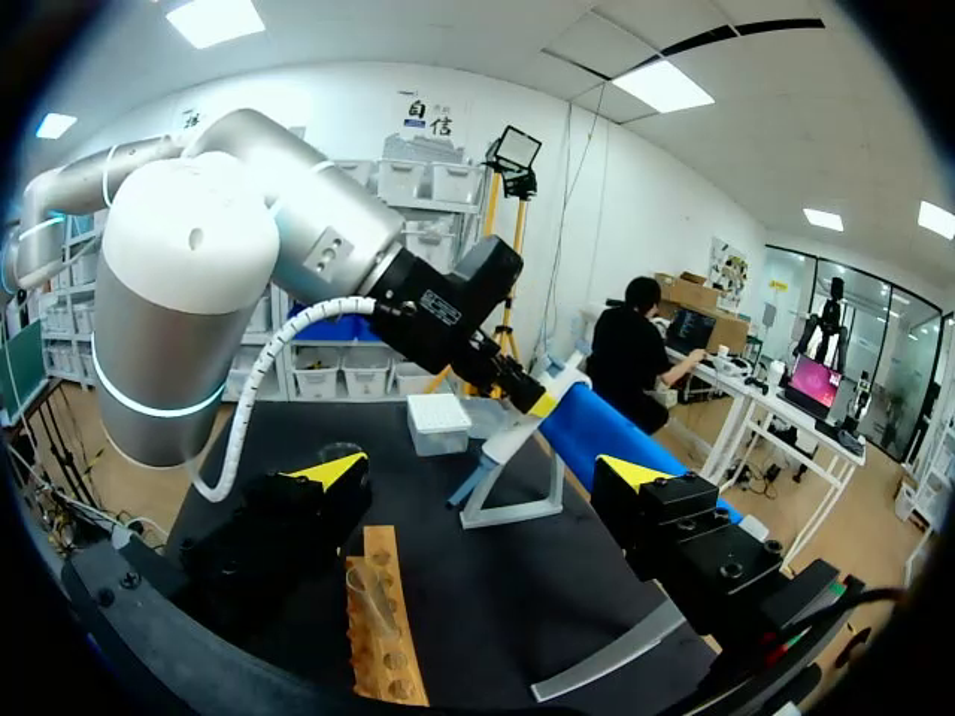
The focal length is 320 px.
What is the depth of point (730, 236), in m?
3.238
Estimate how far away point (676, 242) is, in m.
2.938
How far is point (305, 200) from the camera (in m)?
0.158
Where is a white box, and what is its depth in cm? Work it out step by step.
Location: (439, 424)
Opposite edges: (410, 426), (471, 423)
Apparent size = sqrt((471 - 410)^2 + (426 - 423)^2) = 61 px
Physical size: about 11.4 cm
Depth = focal length * physical size / apparent size = 320 * 11.4 / 61 = 59.8 cm
